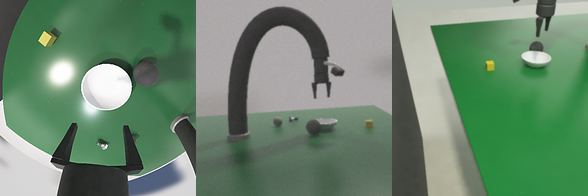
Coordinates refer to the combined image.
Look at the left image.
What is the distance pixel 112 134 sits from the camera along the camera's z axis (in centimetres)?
31.7

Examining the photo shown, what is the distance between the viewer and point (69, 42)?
18.4 centimetres

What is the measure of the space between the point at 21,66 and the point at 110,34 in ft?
0.850

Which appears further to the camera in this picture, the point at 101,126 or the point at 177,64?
the point at 101,126

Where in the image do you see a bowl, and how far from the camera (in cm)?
(106, 86), 22.8 cm

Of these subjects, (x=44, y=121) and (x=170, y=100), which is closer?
(x=170, y=100)

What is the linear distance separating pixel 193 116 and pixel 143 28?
0.420 metres

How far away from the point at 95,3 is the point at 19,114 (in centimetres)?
45.6

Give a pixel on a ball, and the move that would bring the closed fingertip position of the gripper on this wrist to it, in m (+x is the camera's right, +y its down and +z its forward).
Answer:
(145,74), offset (0.084, -0.083, 0.028)

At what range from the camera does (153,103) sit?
0.248 metres

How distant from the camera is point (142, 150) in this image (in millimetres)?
378

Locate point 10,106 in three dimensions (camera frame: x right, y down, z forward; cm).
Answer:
(-39.0, 3.8, 29.8)

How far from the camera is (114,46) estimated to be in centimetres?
18.4

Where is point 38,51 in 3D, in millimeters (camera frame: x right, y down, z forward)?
(-157, -117, 194)

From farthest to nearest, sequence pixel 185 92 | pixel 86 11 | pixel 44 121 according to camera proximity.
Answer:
pixel 44 121 > pixel 185 92 > pixel 86 11

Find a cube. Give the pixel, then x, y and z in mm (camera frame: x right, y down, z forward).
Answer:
[47, 38], at (-111, -122, 158)

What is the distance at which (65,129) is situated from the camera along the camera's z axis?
1.052 feet

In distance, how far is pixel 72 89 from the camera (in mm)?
241

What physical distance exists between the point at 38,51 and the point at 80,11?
5.43 inches

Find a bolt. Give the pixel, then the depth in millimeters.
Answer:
[103, 145], 328 millimeters

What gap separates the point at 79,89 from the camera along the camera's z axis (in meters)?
0.240
